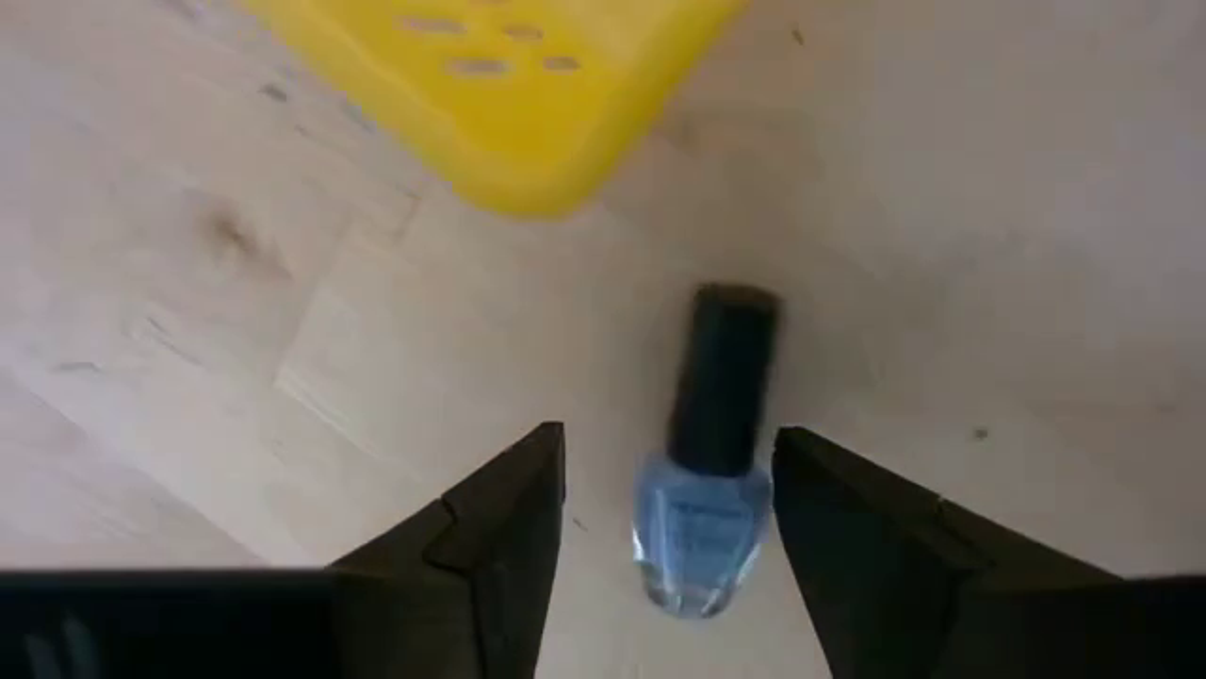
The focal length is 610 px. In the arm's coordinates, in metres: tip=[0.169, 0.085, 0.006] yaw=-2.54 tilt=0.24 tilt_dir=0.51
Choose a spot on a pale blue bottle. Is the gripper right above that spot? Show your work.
Pale blue bottle: at (701, 517)
Where the gripper would land: (671, 426)
Gap right in the picture ≈ 0.007 m
Gap up in the picture ≈ -0.016 m
Picture right, in the arm's axes = (cos(yaw), sin(yaw)) = (cos(-2.54), sin(-2.54)) = (-0.824, -0.566)
Picture up, in the arm's axes = (-sin(yaw), cos(yaw)) = (0.566, -0.824)
Move = gap right × picture right + gap up × picture up = 0.007 × (-0.824, -0.566) + (-0.016) × (0.566, -0.824) = (-0.015, 0.009) m
Goal = tip + move = (0.169, 0.085) + (-0.015, 0.009) = (0.154, 0.094) m
Length of the move = √((-0.015)² + 0.009²) = 0.017 m
Lined up (within 0.02 m)? 0.017 < 0.02, so yes
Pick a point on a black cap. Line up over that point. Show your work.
Black cap: at (735, 319)
Where the gripper would land: (671, 426)
Gap right in the picture ≈ 0.011 m
Gap up in the picture ≈ 0.021 m
Picture right, in the arm's axes = (cos(yaw), sin(yaw)) = (cos(-2.54), sin(-2.54)) = (-0.824, -0.566)
Picture up, in the arm's axes = (-sin(yaw), cos(yaw)) = (0.566, -0.824)
Move = gap right × picture right + gap up × picture up = 0.011 × (-0.824, -0.566) + 0.021 × (0.566, -0.824) = (0.003, -0.024) m
Goal = tip + move = (0.169, 0.085) + (0.003, -0.024) = (0.172, 0.061) m
Length of the move = √(0.003² + (-0.024)²) = 0.024 m
Lined up already (within 0.02 m)? 0.024 ≥ 0.02, so no
